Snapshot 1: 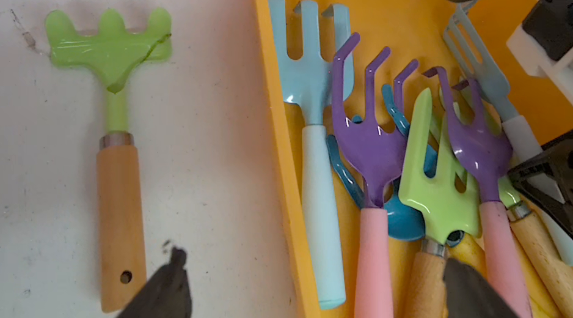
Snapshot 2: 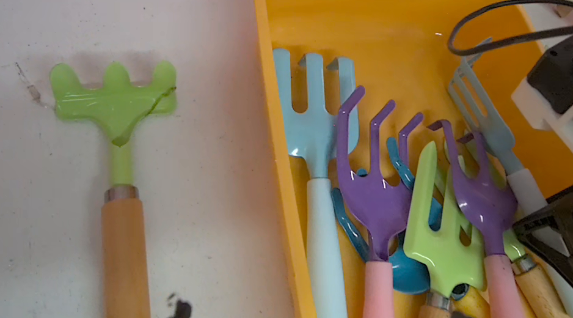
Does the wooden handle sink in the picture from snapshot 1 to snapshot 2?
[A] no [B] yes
B
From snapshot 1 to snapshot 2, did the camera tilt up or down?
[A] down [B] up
B
